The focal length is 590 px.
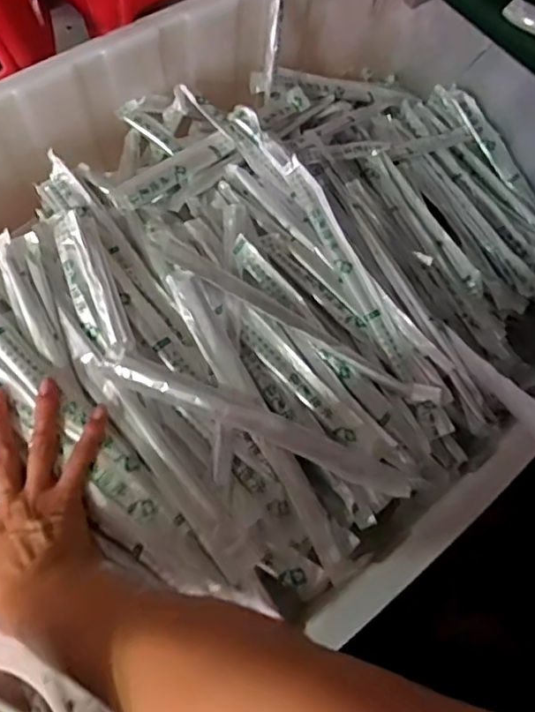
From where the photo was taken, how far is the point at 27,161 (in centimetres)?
58.4

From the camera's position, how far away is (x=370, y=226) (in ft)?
1.919

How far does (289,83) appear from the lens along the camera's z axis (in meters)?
0.664

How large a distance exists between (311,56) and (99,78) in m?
0.286

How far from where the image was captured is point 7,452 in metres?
0.432

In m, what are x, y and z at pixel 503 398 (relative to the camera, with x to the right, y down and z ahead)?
(0.176, 0.026, 0.465)

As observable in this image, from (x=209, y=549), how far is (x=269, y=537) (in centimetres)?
5.1

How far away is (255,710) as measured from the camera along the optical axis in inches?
10.62

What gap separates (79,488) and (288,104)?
0.462m

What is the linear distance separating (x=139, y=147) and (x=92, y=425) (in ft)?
1.029

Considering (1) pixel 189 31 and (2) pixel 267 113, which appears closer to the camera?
(1) pixel 189 31

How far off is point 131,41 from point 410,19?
1.226ft

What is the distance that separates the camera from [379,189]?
25.40 inches

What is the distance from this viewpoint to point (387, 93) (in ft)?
2.461

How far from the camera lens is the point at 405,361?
0.540m

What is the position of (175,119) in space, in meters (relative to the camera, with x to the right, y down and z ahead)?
(-0.102, -0.262, 0.603)

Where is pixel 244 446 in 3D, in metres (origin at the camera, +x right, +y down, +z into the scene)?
(-0.019, 0.064, 0.473)

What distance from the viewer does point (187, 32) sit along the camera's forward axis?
1.751ft

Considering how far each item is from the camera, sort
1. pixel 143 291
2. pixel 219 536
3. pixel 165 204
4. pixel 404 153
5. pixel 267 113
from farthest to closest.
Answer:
pixel 404 153, pixel 267 113, pixel 165 204, pixel 143 291, pixel 219 536

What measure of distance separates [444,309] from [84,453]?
0.368 meters

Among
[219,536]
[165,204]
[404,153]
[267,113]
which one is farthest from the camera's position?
[404,153]

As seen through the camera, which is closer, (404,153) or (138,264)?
(138,264)

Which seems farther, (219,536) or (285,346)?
(285,346)
